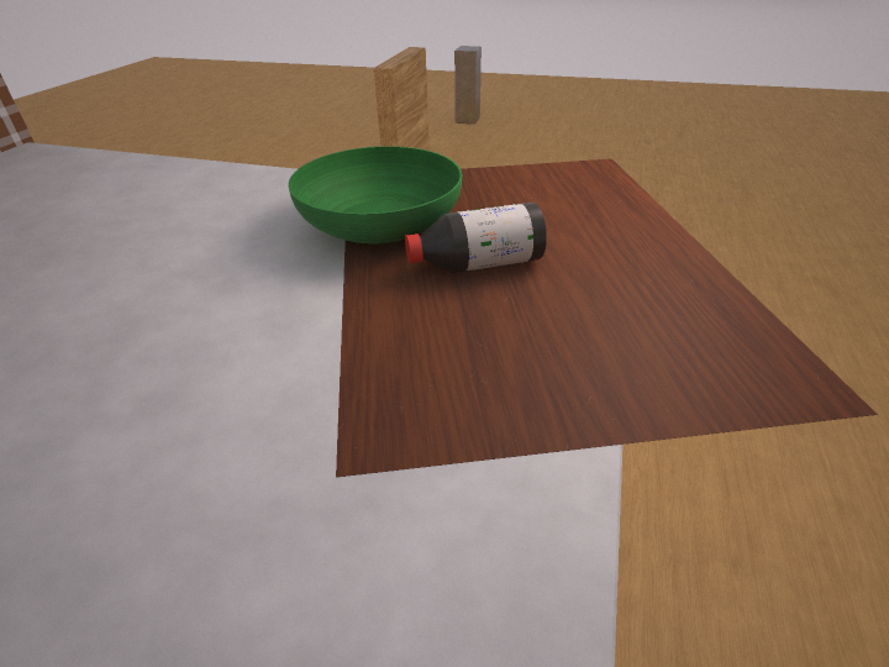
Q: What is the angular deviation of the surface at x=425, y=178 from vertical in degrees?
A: approximately 37°
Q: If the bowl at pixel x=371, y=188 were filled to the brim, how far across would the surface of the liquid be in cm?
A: approximately 20 centimeters
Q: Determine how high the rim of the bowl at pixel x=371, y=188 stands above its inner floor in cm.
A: approximately 6 centimeters
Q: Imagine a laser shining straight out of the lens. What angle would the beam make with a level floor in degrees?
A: approximately 38°
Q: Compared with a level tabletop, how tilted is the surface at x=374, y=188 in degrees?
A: approximately 36°
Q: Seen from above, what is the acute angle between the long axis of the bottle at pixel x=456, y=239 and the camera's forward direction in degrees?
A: approximately 76°
